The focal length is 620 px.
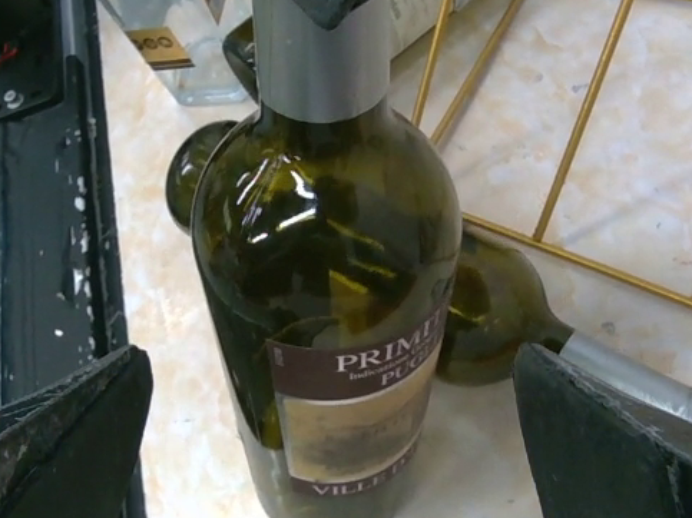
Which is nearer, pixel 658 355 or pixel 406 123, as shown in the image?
pixel 406 123

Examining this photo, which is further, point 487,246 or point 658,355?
point 658,355

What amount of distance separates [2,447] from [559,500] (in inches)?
3.83

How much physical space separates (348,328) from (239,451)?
207 millimetres

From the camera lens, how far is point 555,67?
39.1 cm

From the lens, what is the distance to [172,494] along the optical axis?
13.12 inches

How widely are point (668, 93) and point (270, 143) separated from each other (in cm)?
31.2

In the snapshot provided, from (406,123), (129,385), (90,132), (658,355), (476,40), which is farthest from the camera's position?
(90,132)

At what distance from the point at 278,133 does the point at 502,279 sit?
16.0 centimetres

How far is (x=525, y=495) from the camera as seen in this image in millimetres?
293

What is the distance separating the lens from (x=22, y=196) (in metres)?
0.45

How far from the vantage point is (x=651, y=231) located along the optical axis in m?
0.33

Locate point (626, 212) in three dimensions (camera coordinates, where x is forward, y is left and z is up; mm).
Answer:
(341, -155, 26)

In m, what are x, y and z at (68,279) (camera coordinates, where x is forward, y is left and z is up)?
(0.407, 0.183, -0.014)

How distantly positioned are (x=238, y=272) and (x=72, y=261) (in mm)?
302

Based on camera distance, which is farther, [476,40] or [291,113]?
[476,40]

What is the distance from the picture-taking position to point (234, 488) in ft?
1.07

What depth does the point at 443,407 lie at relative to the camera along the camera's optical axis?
0.32 meters

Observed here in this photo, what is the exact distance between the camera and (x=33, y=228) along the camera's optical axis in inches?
16.98

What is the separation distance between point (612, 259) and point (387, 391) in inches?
8.02

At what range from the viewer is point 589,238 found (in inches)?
13.38

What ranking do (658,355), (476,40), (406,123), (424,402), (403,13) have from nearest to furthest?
(406,123)
(424,402)
(658,355)
(403,13)
(476,40)

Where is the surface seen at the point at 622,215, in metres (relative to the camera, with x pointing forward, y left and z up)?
(0.341, -0.153, 0.024)
